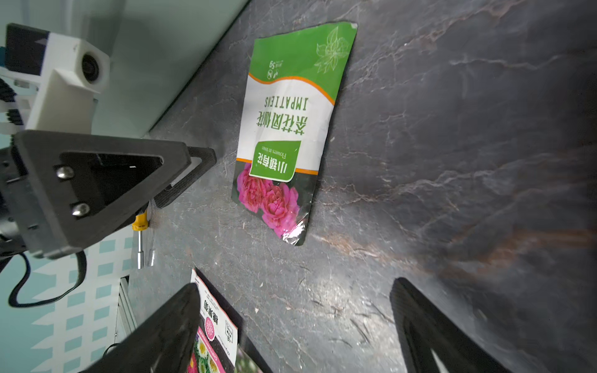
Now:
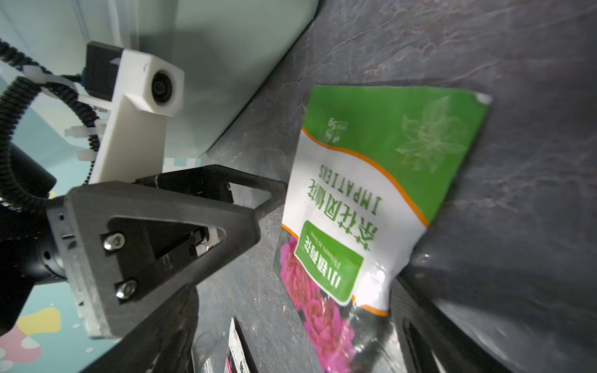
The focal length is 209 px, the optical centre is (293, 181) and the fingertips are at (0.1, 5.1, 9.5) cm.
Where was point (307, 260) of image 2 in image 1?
[261, 169]
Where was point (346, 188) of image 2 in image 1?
[285, 103]
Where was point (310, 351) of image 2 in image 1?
[268, 239]
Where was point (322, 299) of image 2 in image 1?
[275, 187]
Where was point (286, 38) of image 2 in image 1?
[233, 7]
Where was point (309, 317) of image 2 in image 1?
[265, 208]
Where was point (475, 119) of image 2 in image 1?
[351, 36]
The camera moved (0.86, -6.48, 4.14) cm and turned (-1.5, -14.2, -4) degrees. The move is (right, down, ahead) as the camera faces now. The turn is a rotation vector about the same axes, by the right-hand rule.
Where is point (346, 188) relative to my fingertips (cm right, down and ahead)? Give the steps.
Match in image 1: (285, 103)
Lens distortion: small, but non-square pixels can throw off triangulation
Depth by eye ~ 11.9 cm
Right of the camera = (x - centre x) * depth / focal length = (346 - 293) * 11.9 / 209 = 3.0 cm
Down from the camera = (y - centre y) * depth / focal length = (188 - 181) * 11.9 / 209 = 0.4 cm
From the fingertips = (right, down, depth) - fingertips = (3.0, 0.4, 11.9) - (0.1, 5.1, 9.5) = (2.9, -4.7, 2.4) cm
Between the fingers? no
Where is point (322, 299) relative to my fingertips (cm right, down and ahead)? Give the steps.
Match in image 1: (275, 187)
Lens distortion: small
With the camera's turn undone = (275, 187) rotated by (1.5, 14.2, 4) degrees = (327, 182)
Parallax in y = 182 - 299 = -117 px
Pixels from centre = 182 - 181 = 1 px
Depth = (focal length * move down - pixels from centre * move ahead) / parallax = (209 * (-6.48) - 1 * 4.14) / (-117) = (-1354.32 - 4.14) / (-117) = -1358.46 / (-117) = 11.6 cm
Right of the camera ~ 1.6 cm
Down from the camera ~ 6.2 cm
From the fingertips = (right, down, depth) - fingertips = (1.6, 6.2, 11.6) - (0.1, 5.1, 9.5) = (1.5, 1.1, 2.1) cm
Between the fingers? no
